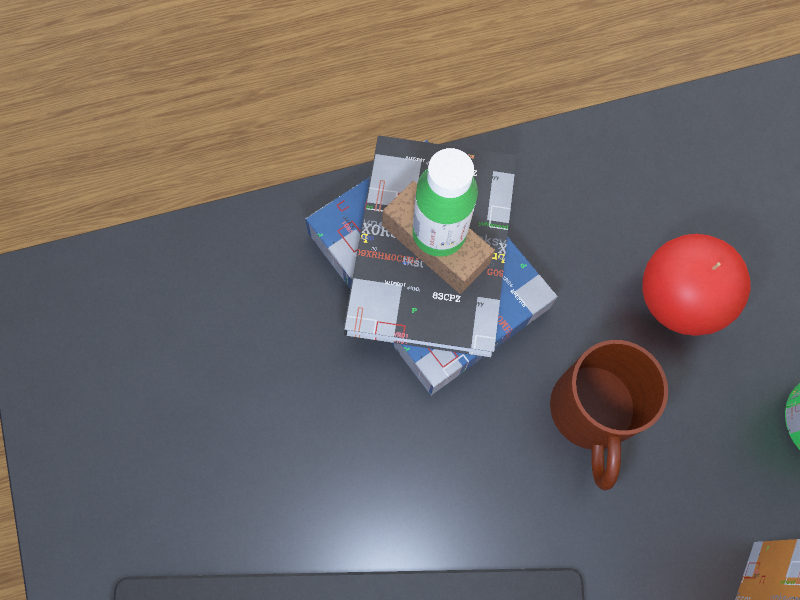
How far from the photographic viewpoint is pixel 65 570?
2.060 feet

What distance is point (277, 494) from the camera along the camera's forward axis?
2.133 feet

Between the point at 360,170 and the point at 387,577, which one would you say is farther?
the point at 360,170

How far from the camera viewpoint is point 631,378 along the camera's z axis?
2.173 feet

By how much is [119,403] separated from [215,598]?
177 millimetres

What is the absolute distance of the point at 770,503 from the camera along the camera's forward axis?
0.658m

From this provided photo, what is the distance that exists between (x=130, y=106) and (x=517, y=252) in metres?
1.349

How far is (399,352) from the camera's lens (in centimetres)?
68.4

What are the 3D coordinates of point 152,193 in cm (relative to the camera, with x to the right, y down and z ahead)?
(-52.3, -22.5, 171.5)

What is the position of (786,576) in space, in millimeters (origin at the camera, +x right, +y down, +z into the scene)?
(272, 195, 572)

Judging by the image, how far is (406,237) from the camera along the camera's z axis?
644 millimetres

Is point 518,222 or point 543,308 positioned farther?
point 518,222

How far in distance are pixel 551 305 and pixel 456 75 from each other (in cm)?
124.1

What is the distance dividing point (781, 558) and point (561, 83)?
1.411 metres

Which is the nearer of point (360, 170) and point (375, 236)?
point (375, 236)

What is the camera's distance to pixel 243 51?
183.0cm

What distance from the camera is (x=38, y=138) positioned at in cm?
174.8
